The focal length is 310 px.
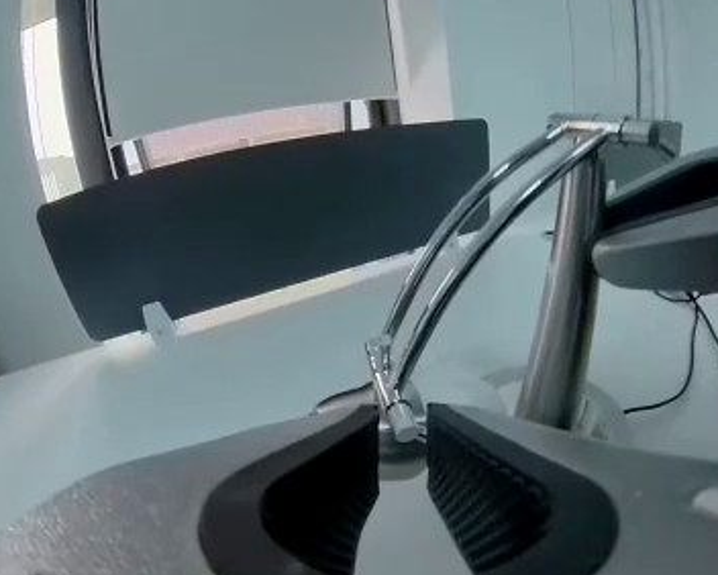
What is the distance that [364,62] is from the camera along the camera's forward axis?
0.663 m

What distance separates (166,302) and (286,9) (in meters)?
0.677

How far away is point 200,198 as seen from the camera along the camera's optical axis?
436 mm

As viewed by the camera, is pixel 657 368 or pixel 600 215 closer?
pixel 600 215

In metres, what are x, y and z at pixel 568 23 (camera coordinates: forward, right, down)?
(0.588, 0.599, -0.792)

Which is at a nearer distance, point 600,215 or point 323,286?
point 600,215

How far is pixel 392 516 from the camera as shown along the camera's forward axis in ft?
0.662

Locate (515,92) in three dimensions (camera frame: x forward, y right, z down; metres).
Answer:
(0.620, 0.383, -0.495)

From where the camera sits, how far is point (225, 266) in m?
0.488

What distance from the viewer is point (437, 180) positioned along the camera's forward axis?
1.795 feet

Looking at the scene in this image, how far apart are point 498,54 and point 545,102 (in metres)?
0.219

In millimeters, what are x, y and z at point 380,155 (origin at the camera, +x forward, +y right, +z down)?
(495, 32, -225)

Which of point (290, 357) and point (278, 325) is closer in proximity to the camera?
point (290, 357)

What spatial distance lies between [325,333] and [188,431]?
0.210 metres

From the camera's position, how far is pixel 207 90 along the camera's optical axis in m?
0.579

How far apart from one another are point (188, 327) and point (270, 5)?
70.8cm

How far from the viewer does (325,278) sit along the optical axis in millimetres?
598

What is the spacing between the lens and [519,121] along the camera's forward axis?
656 millimetres

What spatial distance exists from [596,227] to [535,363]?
3.52 inches

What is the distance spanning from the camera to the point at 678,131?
0.769 metres

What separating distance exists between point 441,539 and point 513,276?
0.415 metres

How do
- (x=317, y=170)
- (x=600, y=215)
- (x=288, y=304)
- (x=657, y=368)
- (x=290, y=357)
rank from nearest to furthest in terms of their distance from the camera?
(x=600, y=215), (x=657, y=368), (x=290, y=357), (x=317, y=170), (x=288, y=304)

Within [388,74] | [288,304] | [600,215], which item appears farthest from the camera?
[388,74]
